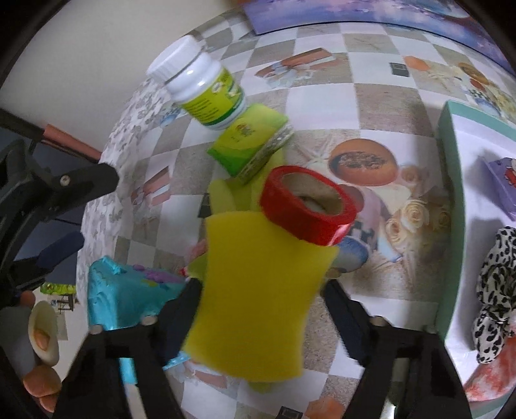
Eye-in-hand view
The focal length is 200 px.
Suppose the image is mirrored top-to-bottom; is the red tape roll then positioned lower in it than the yellow sponge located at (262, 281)?
Answer:
yes
Suppose the gripper picks items starting from the bottom of the frame and working up. Which of the red tape roll or the yellow sponge does it pick second?
Answer:
the red tape roll
